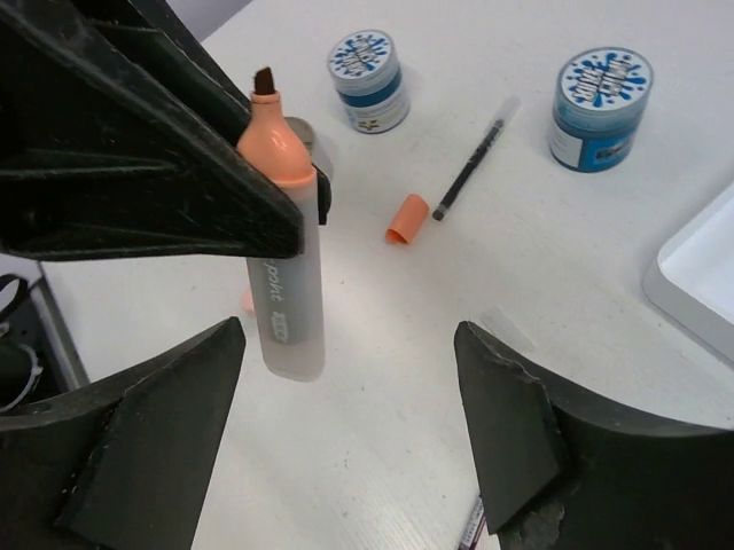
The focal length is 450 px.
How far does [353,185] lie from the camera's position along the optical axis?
43.5 centimetres

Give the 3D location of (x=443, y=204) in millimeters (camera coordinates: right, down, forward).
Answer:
(66, -67, 390)

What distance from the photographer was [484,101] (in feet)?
1.414

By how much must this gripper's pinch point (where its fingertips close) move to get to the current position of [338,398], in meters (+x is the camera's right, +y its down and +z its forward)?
(-0.016, 0.075, 0.205)

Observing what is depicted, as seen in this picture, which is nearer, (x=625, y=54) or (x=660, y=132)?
(x=625, y=54)

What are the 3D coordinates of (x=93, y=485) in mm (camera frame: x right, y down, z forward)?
(-42, 32, 69)

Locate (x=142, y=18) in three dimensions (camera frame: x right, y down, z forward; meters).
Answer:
(-0.057, -0.067, 0.113)

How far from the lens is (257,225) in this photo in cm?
11.5

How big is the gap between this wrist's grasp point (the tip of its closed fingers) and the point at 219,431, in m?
0.049

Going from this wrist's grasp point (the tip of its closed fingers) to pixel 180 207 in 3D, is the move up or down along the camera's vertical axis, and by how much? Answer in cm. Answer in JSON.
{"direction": "up", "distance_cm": 3.6}

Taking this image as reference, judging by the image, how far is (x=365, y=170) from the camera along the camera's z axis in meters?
0.439

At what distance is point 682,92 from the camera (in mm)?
376

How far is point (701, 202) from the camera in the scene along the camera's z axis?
335mm

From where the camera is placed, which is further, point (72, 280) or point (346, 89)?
point (72, 280)

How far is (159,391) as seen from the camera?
9.0 centimetres

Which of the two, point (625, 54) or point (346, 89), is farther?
point (346, 89)

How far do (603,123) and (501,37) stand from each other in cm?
19.8

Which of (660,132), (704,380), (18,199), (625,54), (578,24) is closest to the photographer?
(18,199)

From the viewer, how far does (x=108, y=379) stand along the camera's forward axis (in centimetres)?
9.4

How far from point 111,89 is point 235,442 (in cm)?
32.2

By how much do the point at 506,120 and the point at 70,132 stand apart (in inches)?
15.11

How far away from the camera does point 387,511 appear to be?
312 mm

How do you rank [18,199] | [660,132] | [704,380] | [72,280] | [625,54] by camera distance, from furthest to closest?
[72,280] > [660,132] > [625,54] > [704,380] > [18,199]

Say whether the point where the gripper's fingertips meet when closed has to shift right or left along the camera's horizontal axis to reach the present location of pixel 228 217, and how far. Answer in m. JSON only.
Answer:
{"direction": "left", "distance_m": 0.029}

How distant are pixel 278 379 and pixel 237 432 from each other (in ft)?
0.173

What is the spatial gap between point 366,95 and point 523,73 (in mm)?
157

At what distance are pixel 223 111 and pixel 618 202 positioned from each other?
0.334 meters
